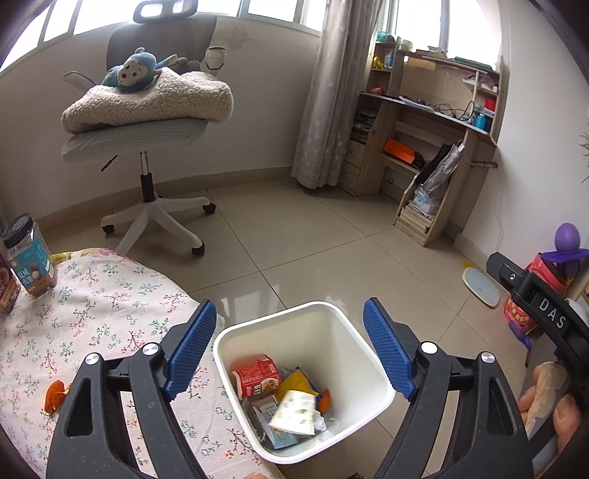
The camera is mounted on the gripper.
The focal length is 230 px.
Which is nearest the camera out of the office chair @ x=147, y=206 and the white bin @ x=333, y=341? Should be the white bin.
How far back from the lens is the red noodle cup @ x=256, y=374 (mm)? 357 millimeters or so.
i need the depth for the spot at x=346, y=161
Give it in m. Somewhere near 1.431 meters.
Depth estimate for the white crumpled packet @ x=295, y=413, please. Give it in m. Around 0.307 meters.
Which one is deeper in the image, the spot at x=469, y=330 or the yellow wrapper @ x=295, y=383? the spot at x=469, y=330
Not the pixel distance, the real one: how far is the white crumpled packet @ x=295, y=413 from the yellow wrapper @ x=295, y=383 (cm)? ~10.3 centimeters
